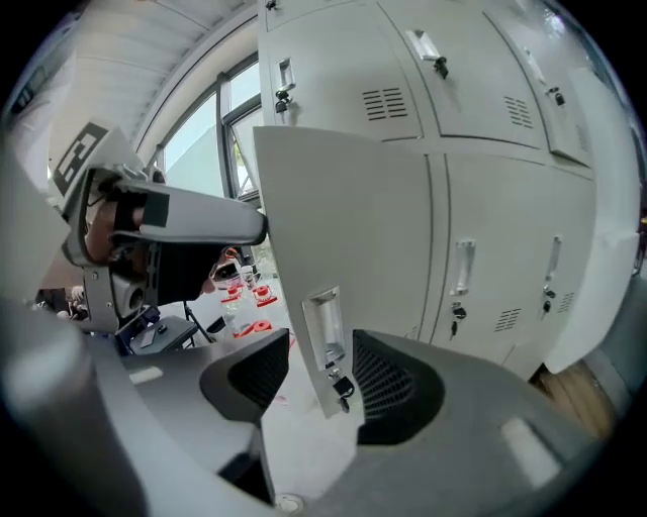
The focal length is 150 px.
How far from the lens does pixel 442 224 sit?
212mm

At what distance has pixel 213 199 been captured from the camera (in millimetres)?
72

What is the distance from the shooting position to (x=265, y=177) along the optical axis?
0.103 metres

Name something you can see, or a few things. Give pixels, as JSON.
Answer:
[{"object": "recessed handle", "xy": [324, 325]}, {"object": "key", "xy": [344, 384]}]

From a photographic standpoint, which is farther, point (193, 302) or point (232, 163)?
point (232, 163)

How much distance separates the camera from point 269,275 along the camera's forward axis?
107.6 cm

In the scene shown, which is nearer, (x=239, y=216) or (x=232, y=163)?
(x=239, y=216)

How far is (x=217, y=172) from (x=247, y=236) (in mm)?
1625

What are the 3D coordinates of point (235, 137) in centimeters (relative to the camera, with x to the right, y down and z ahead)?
(-77.4, -107.6, 107.2)

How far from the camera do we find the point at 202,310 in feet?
3.129

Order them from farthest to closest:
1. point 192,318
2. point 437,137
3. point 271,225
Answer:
point 192,318
point 437,137
point 271,225

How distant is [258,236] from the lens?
3.79 inches

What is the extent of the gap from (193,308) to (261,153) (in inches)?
49.96

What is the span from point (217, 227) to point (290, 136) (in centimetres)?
8.5

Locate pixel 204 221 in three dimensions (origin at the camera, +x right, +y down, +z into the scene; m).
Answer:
(-0.064, -0.019, 0.072)

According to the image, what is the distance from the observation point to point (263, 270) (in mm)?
1042

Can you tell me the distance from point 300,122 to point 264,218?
0.261 metres

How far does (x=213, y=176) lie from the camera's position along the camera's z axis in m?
1.206
